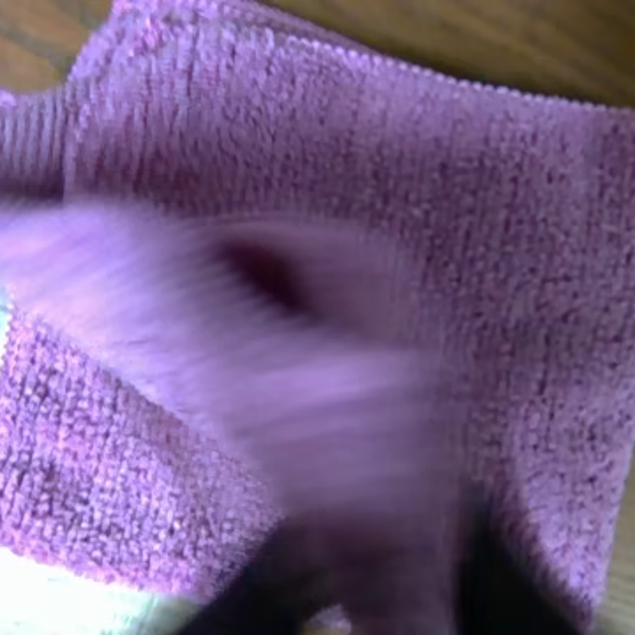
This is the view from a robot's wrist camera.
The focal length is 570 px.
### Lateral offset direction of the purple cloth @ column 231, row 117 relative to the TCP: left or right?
My answer: left.

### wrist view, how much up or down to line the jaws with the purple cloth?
Go 58 millimeters up.

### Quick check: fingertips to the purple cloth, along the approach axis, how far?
It's 71 millimeters.

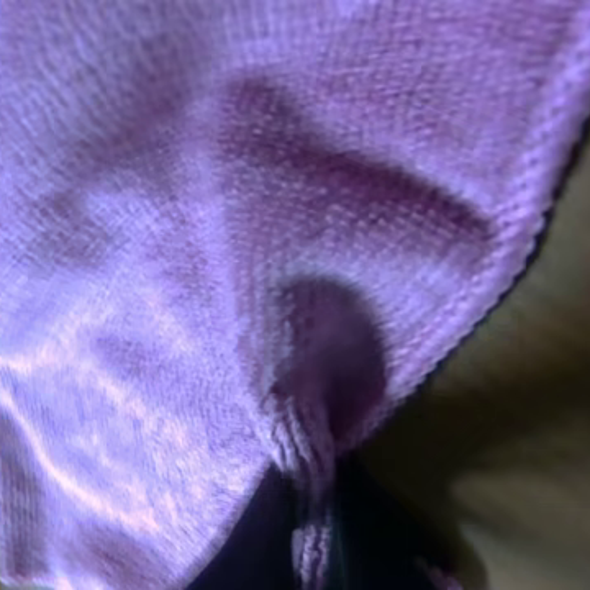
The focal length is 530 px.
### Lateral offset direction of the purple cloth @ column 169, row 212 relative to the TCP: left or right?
My answer: left.

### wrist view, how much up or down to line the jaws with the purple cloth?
Go 45 millimeters up.

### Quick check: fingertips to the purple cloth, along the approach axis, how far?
It's 21 millimeters.

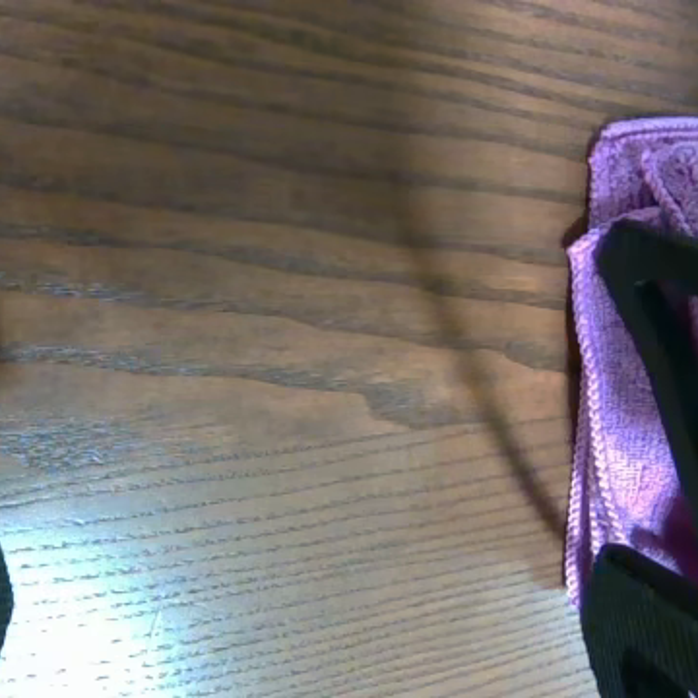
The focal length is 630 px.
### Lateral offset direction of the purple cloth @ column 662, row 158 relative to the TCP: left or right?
My answer: right.

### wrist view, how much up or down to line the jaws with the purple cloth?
Go 44 millimeters up.

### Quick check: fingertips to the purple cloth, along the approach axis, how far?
It's 110 millimeters.

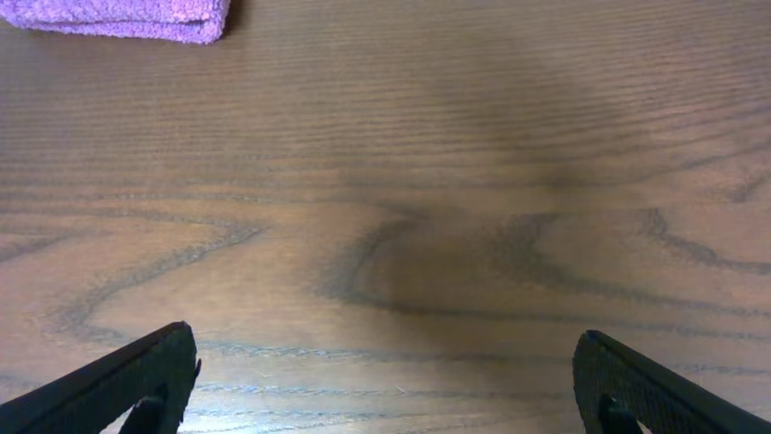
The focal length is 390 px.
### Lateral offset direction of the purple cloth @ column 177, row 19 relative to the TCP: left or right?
My answer: left.

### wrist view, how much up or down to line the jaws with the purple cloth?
Go 81 millimeters up.

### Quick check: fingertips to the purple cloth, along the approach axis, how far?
It's 183 millimeters.

